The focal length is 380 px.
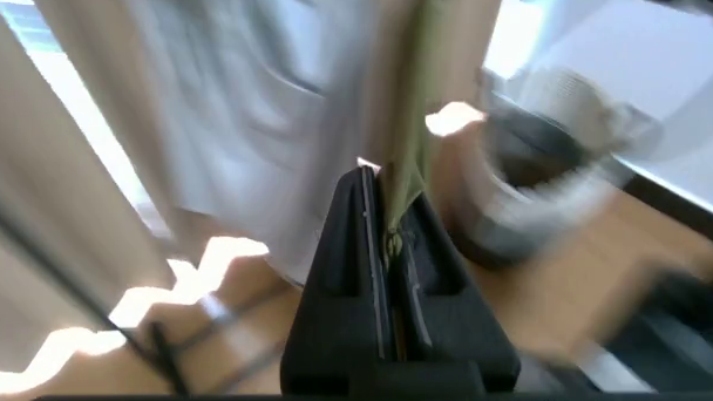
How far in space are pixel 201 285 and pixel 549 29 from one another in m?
1.375

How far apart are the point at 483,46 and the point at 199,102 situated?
109.4 cm

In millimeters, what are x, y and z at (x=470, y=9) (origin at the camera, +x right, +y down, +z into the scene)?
(343, -575, 1140)

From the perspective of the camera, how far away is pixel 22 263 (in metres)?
0.695

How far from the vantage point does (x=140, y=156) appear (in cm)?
75.1

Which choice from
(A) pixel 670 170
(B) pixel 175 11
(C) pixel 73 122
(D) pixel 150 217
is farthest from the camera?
(A) pixel 670 170

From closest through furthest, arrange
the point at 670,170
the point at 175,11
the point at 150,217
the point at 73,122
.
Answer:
1. the point at 175,11
2. the point at 73,122
3. the point at 150,217
4. the point at 670,170

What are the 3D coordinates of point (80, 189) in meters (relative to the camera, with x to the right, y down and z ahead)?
(-0.515, -0.021, 0.689)

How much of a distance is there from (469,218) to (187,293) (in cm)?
78.2

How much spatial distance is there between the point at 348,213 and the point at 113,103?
72.8cm

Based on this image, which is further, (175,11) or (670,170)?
(670,170)

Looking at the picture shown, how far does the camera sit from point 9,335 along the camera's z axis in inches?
30.63

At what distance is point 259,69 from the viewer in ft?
1.420

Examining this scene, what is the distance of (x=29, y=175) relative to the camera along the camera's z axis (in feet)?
2.036

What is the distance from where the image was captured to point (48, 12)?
52.8 cm

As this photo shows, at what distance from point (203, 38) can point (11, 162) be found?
0.422m

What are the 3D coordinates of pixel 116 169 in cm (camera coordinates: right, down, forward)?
(-46.7, -6.1, 72.2)

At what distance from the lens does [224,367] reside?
0.926m

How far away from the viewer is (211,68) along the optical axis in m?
0.476

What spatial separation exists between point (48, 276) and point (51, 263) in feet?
0.107

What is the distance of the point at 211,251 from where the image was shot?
1.085 meters

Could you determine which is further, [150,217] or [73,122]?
[150,217]

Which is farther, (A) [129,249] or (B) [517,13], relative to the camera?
(B) [517,13]
